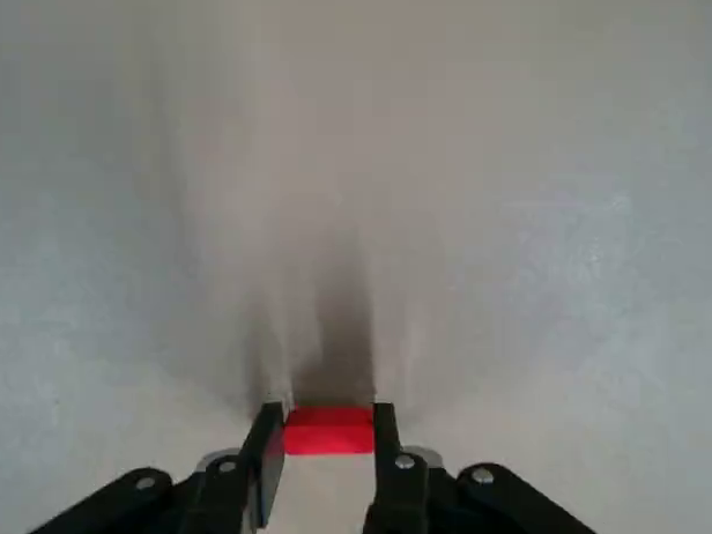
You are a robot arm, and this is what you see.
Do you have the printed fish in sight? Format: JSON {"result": false}
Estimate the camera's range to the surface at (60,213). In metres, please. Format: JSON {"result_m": 0.153}
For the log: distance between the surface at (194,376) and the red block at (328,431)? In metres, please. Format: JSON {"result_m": 0.055}
